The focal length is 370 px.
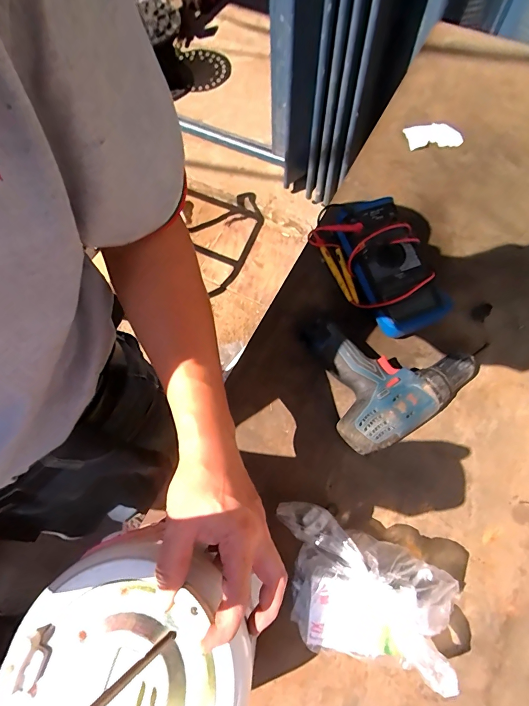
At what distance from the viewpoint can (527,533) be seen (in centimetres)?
41.8

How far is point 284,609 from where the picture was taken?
0.41 metres

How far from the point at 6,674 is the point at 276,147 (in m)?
1.61

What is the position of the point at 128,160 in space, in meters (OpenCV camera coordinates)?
(-0.091, -0.130, 0.253)

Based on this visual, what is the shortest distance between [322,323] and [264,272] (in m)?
1.04

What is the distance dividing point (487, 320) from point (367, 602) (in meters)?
0.38

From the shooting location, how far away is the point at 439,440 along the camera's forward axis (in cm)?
45.9

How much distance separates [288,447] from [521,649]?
326 millimetres

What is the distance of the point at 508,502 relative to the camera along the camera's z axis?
1.414ft

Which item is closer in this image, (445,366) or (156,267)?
(156,267)

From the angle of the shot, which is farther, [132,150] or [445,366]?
[445,366]

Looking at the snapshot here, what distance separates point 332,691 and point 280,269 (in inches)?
49.98

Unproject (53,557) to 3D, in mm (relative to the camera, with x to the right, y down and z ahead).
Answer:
(-752, 734, 1302)

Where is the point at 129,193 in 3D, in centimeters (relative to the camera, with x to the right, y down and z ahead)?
(-9.6, -11.3, 26.7)

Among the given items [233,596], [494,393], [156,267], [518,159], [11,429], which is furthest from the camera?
[518,159]

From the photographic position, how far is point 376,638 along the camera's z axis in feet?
1.16

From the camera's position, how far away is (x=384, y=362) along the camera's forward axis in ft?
1.54

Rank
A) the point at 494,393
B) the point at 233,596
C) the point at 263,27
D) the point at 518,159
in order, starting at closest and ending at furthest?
the point at 233,596 → the point at 494,393 → the point at 518,159 → the point at 263,27

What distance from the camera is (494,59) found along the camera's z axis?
653 millimetres

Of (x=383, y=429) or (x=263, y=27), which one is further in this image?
(x=263, y=27)

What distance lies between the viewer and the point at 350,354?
45.7 cm

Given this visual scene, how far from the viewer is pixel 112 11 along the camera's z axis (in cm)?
21.4

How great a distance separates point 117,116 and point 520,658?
2.016 ft
